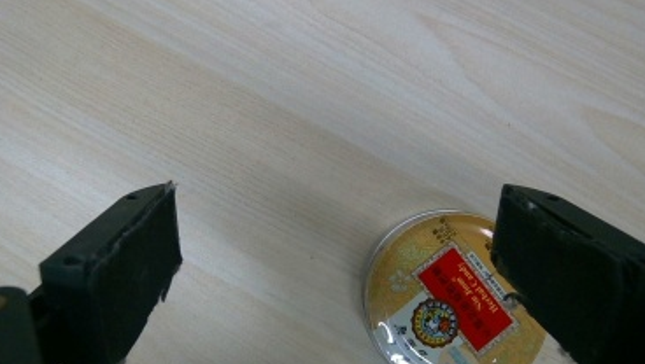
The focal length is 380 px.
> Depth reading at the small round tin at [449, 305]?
The small round tin at [449, 305] sits about 0.147 m away.
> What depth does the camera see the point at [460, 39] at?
I'd say 0.180 m.
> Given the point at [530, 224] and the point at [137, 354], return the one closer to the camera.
The point at [530, 224] is closest.
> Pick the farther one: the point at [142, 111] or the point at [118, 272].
Looks like the point at [142, 111].
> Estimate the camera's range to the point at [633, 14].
Roughly 0.185 m.
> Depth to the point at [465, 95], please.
Close to 0.178 m.
